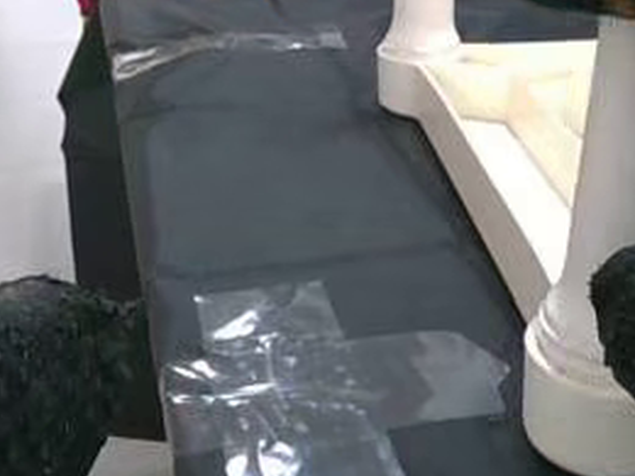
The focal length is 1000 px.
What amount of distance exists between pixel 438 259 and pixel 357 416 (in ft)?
0.403

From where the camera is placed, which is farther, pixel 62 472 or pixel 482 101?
pixel 482 101

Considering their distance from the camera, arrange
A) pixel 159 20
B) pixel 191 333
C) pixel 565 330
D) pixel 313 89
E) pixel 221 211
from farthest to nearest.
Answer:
1. pixel 159 20
2. pixel 313 89
3. pixel 221 211
4. pixel 191 333
5. pixel 565 330

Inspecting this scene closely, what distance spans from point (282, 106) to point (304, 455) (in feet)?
1.101

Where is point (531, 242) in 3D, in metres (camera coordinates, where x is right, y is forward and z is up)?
(0.086, 0.401, -0.002)

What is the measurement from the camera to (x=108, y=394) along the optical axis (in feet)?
0.339

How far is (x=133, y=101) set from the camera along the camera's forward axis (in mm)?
647

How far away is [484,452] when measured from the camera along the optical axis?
327 mm

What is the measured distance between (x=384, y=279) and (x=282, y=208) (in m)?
0.086

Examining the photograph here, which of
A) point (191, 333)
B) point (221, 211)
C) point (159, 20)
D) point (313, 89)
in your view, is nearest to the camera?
point (191, 333)

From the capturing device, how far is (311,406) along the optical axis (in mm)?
352

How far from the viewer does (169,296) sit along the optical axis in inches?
16.78

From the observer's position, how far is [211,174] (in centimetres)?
53.6

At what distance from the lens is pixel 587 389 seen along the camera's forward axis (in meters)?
0.304

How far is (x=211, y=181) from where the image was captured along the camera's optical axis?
1.726ft

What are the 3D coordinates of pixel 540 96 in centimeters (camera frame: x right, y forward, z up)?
(12.0, 52.9, 7.6)

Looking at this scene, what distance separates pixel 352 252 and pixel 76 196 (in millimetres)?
627

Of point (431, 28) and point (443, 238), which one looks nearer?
point (443, 238)

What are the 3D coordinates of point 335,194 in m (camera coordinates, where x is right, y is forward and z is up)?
(0.010, 0.512, 0.023)

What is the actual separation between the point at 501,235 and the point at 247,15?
44.6 centimetres

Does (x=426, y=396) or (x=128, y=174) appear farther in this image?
(x=128, y=174)

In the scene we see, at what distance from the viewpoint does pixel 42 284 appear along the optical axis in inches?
3.74

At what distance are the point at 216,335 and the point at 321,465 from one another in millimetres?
90
